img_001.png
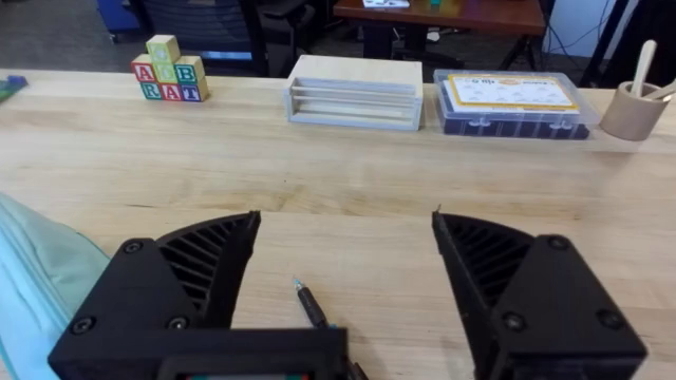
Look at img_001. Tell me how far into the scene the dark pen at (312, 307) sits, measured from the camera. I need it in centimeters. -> 31.3 centimetres
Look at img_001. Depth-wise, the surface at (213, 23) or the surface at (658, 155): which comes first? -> the surface at (658, 155)
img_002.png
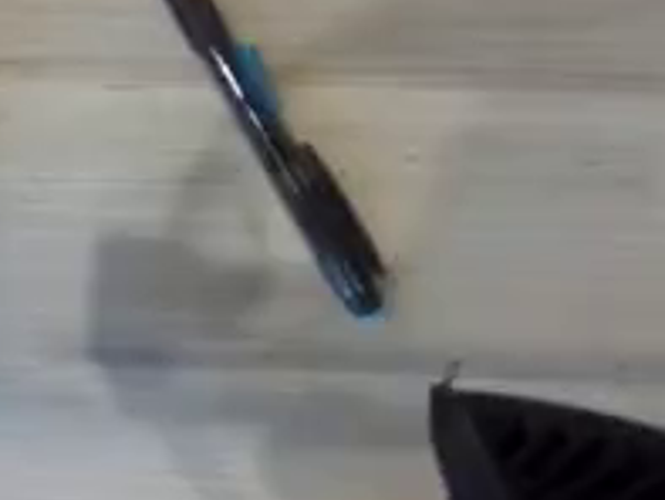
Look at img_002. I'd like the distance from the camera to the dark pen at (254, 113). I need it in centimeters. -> 37.7 centimetres
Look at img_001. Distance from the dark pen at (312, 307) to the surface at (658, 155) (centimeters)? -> 48.7 centimetres
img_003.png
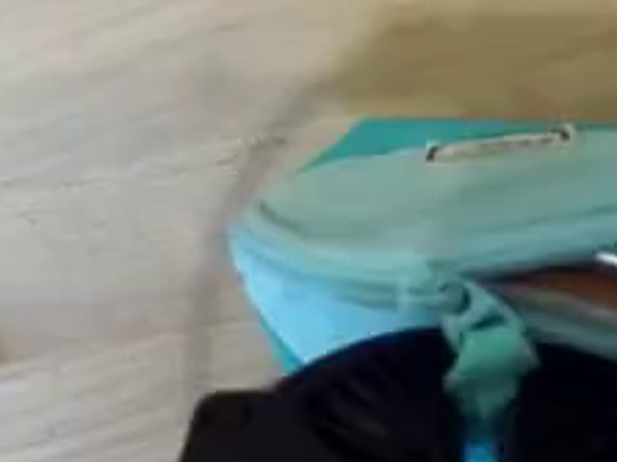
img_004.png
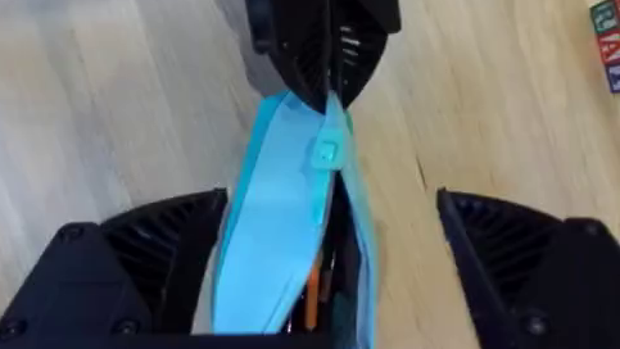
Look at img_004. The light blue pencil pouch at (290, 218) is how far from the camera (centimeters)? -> 29.1 centimetres
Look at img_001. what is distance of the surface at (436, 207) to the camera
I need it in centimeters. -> 41.8 centimetres
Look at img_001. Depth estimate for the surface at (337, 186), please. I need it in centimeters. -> 44.2 centimetres
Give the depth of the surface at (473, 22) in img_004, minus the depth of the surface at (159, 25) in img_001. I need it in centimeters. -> -101.2 centimetres
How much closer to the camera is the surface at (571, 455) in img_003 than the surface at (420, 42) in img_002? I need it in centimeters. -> 25.1 centimetres
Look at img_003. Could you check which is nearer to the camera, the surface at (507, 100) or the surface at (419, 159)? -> the surface at (419, 159)
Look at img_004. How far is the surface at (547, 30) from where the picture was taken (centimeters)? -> 44.0 centimetres
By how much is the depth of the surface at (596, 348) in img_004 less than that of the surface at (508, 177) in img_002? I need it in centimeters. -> 29.0 centimetres
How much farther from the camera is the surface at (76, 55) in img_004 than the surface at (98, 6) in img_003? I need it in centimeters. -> 5.6 centimetres
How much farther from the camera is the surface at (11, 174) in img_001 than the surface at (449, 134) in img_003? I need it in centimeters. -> 20.6 centimetres
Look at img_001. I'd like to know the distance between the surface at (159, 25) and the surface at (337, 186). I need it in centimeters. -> 133.7 centimetres
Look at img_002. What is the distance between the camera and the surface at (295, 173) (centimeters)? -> 37.9 centimetres
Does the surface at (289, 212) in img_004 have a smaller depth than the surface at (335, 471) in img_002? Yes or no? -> yes
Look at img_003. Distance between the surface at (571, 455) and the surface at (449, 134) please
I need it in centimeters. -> 12.4 centimetres
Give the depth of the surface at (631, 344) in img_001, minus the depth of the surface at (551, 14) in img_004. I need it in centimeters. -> -34.4 centimetres
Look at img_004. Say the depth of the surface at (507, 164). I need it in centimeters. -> 42.5 centimetres
